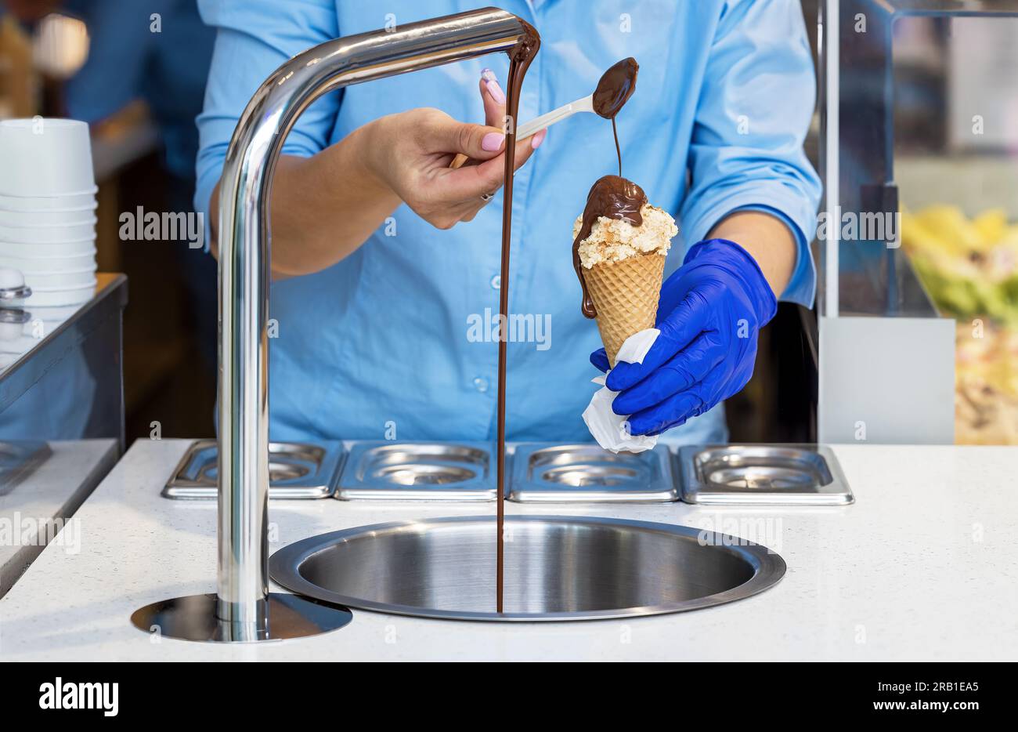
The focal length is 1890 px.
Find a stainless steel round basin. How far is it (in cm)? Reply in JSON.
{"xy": [533, 569], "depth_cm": 126.2}
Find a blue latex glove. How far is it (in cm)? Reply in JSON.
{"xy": [696, 341], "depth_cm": 126.2}
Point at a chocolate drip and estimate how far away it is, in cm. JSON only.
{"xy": [511, 107], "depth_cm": 111.9}
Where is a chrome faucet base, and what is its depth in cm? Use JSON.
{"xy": [220, 631], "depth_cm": 104.2}
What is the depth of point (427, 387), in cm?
155.4
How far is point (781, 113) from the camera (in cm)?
152.2
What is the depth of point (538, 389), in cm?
155.0
